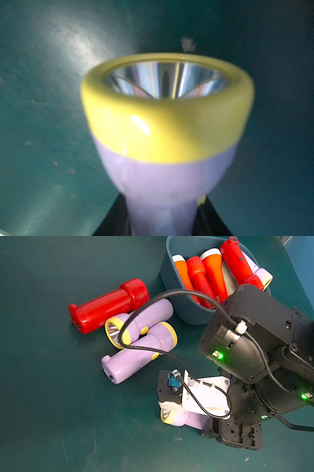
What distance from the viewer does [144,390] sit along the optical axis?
0.326 metres

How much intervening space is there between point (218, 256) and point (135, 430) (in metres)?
0.356

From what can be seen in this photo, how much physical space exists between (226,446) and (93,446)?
0.213 metres

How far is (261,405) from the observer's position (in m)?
0.203

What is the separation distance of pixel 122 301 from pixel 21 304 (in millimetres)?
131

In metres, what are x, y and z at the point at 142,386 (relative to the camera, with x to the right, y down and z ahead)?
(-0.020, 0.048, 0.328)

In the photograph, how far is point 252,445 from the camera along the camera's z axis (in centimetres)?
24.2

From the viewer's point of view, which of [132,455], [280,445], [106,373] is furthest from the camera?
[280,445]

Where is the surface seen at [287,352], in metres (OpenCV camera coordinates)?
(0.097, -0.001, 0.140)

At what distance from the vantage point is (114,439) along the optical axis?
0.288 meters

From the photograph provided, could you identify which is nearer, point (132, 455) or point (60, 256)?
point (132, 455)

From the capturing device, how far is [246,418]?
232mm

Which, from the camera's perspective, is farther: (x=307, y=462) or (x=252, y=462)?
(x=307, y=462)

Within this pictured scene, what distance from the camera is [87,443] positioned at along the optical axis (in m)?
0.278

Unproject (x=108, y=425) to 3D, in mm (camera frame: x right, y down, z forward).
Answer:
(-64, 93, 293)

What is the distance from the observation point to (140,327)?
1.091 feet

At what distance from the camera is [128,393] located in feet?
1.041

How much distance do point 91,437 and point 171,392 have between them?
0.122 metres

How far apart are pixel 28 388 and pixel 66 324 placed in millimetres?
97

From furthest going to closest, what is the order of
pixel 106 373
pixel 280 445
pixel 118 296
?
1. pixel 280 445
2. pixel 118 296
3. pixel 106 373

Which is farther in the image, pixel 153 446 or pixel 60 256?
pixel 60 256

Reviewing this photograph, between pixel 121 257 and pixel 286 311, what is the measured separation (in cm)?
33.0

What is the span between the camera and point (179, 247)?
1.430 feet
